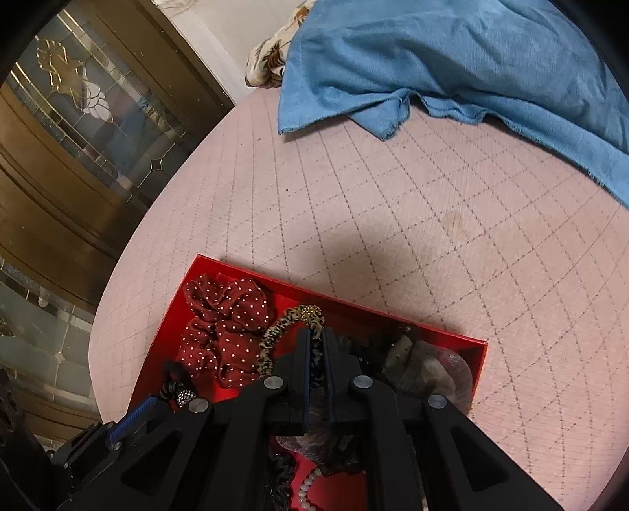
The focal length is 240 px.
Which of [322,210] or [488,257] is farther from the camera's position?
[322,210]

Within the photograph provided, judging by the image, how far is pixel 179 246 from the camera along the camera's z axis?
299 mm

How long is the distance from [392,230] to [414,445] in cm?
15.9

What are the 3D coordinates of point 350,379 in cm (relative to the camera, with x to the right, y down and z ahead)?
(1.5, 4.0, 8.2)

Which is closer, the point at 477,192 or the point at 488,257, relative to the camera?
the point at 488,257

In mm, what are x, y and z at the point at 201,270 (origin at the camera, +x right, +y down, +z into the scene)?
(-102, -1, 209)

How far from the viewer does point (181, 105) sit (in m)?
0.646

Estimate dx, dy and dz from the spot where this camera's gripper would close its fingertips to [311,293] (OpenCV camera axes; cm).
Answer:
(-0.1, -2.3, 1.7)

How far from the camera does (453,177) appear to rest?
0.612 feet

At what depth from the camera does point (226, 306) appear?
16.8 cm

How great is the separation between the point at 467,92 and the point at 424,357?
32.8 cm

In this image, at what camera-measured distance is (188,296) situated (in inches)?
6.98

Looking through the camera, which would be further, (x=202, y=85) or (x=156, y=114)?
(x=202, y=85)

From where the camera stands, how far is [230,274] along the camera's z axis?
195mm

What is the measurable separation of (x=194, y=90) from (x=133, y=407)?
3.275 ft

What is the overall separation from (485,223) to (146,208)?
93.8 cm

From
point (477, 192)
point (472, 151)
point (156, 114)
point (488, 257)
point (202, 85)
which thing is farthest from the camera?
point (202, 85)

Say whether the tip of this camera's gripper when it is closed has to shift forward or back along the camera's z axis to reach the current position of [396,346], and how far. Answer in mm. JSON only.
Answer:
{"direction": "back", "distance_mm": 23}

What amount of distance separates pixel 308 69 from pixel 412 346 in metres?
0.407

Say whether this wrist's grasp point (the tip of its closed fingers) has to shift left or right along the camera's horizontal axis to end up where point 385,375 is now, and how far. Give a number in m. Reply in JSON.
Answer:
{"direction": "right", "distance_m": 0.033}

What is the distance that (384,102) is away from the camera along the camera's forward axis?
0.772ft

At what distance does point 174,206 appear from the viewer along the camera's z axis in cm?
37.2

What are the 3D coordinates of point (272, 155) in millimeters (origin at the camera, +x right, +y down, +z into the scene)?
(-54, -164, 309)

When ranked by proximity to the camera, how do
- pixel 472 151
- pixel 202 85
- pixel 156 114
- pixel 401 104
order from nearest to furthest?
pixel 472 151
pixel 401 104
pixel 156 114
pixel 202 85

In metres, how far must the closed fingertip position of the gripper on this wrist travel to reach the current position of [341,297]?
0.056

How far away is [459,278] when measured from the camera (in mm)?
149

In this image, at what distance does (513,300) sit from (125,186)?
3.183ft
